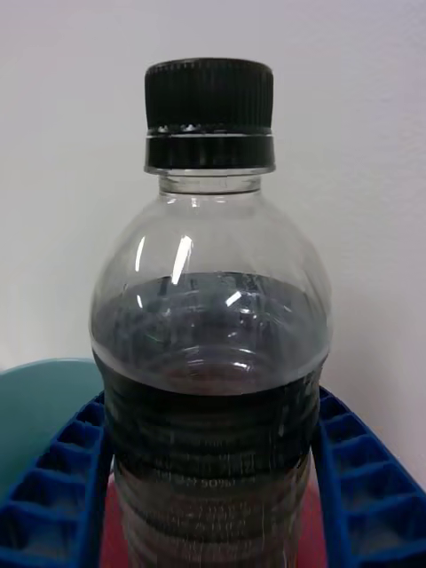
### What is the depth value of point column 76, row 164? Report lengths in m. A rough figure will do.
around 0.29 m

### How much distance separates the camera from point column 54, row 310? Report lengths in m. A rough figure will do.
around 0.41 m

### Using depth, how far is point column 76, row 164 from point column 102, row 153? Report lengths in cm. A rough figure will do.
around 3 cm

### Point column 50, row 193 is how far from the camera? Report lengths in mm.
around 328 mm

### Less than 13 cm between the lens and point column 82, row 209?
no

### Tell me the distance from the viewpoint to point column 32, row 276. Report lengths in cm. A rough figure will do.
around 41 cm

